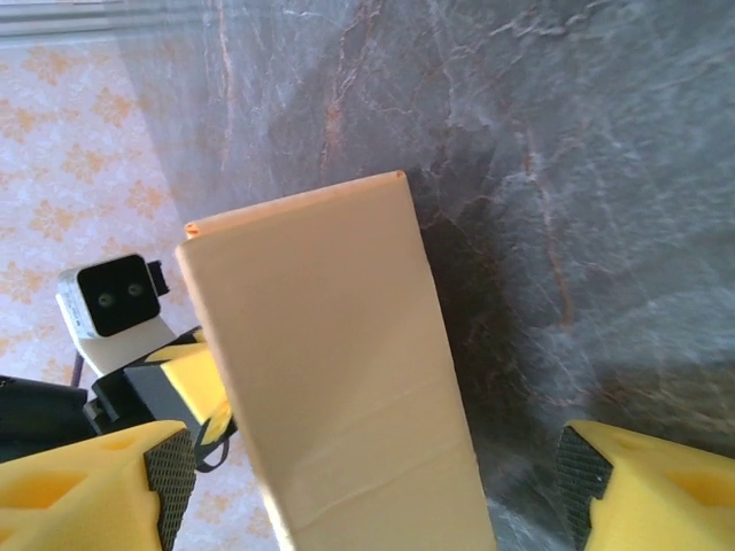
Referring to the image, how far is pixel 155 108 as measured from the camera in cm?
48.6

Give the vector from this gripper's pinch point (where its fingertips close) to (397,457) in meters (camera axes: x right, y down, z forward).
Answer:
(0.005, 0.005, 0.004)

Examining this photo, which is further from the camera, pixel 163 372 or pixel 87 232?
pixel 87 232

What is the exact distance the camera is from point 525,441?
0.119m

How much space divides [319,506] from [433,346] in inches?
1.61

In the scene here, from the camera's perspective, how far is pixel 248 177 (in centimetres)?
26.4

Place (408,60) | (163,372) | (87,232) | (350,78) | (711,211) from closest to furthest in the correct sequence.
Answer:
(711,211), (408,60), (350,78), (163,372), (87,232)

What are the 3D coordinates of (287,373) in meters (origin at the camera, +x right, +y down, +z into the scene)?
(-0.016, 0.020, 0.086)

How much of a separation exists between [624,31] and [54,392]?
1.130 feet

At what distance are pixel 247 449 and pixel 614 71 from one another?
0.092m

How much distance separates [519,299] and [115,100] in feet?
2.413

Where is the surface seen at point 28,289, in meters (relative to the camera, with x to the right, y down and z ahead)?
(-0.467, 0.025, 0.604)

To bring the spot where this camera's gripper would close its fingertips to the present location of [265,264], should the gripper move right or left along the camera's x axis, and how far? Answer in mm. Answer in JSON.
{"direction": "left", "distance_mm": 20}

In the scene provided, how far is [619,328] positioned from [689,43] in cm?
4.8

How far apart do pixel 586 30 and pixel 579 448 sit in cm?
7.3

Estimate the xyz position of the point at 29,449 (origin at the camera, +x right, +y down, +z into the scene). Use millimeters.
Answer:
(-205, 106, 266)

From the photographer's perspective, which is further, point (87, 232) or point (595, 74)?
point (87, 232)

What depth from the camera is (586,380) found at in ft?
0.310

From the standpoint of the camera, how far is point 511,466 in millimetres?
128

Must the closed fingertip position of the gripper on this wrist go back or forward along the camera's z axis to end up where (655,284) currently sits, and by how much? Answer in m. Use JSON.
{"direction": "back", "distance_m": 0.019}

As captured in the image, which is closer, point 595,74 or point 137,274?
point 595,74

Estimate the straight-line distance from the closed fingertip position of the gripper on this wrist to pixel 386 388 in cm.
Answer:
1.1

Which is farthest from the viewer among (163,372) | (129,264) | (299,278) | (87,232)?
(87,232)

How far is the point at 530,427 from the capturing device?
115mm

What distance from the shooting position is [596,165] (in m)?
0.077

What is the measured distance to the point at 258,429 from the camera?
0.086 meters

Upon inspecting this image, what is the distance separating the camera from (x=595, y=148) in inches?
3.00
